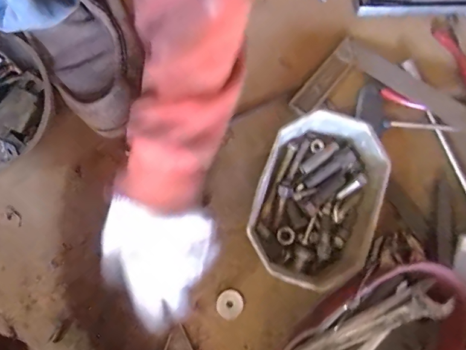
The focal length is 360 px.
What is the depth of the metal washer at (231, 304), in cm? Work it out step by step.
Endpoints: (229, 288), (229, 320)
Actual span ~ 3.7 cm
Apparent span = 320 - 288 = 32 px
Distance from the camera = focal length * actual span / apparent span = 360 * 3.7 / 32 = 41.6 cm
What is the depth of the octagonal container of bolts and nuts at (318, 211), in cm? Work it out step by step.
Endpoints: (345, 115), (294, 285)
Actual span ~ 19.8 cm
Apparent span = sqrt((345 - 294)**2 + (285 - 115)**2) = 177 px
Distance from the camera = focal length * actual span / apparent span = 360 * 19.8 / 177 = 40.3 cm
